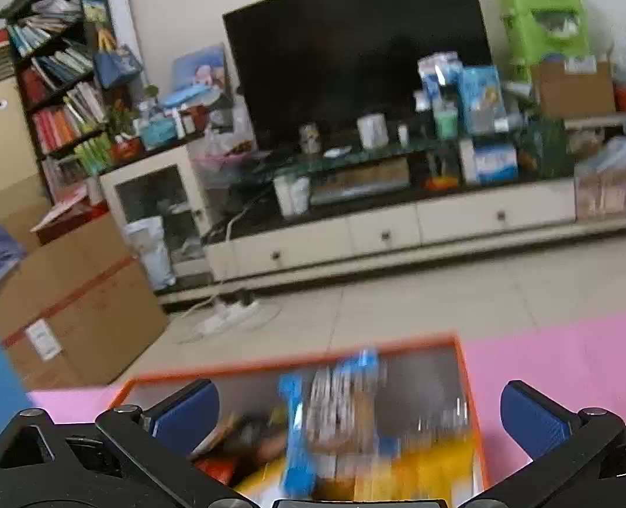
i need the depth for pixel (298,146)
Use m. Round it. 1.7 meters
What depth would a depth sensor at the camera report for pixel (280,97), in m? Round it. 1.7 meters
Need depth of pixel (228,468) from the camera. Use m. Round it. 0.3 meters
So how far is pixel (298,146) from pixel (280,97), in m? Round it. 0.2 meters
